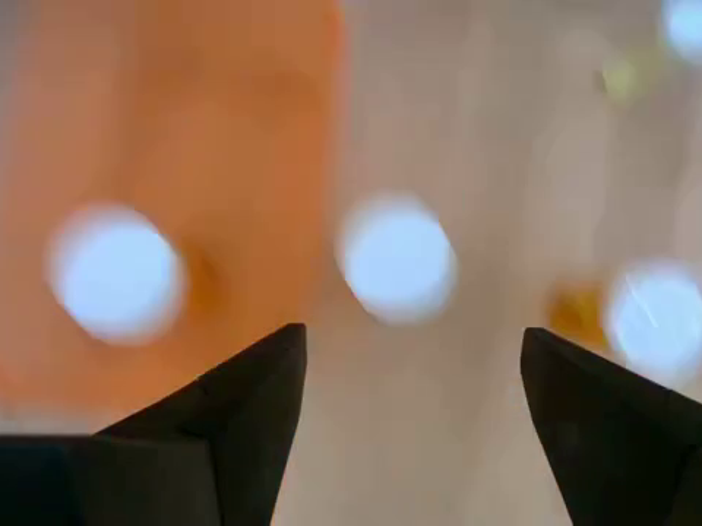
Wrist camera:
left or right of the jaws: the orange bin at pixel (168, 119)
Answer:
Left
Measured only along the gripper's pointing direction, how far away from the fingertips is the orange bin?
Answer:
6.5 inches
